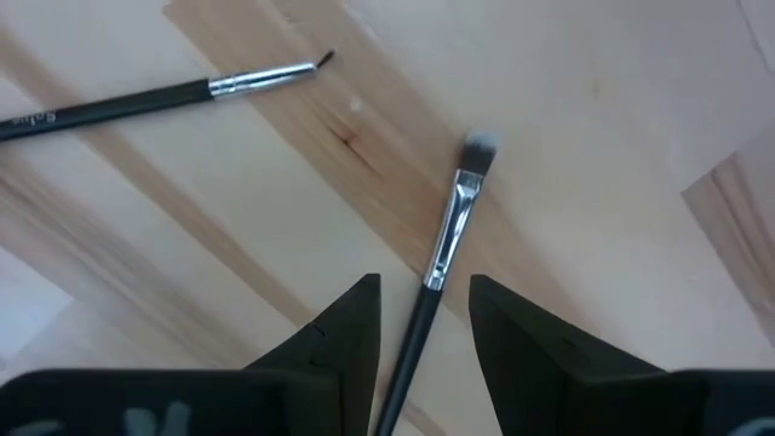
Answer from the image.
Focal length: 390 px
Is the gripper's aim within 4 cm of the silver ferrule at (466, 188)? Answer yes or no.
Answer: Yes
In which vertical direction, as seen in the image, should the gripper move to get farther from the thin makeup brush at (477, 156)?
Answer: Down
which direction should the gripper slide sideways so it gets farther from the thin makeup brush at (477, 156)?
Answer: Left
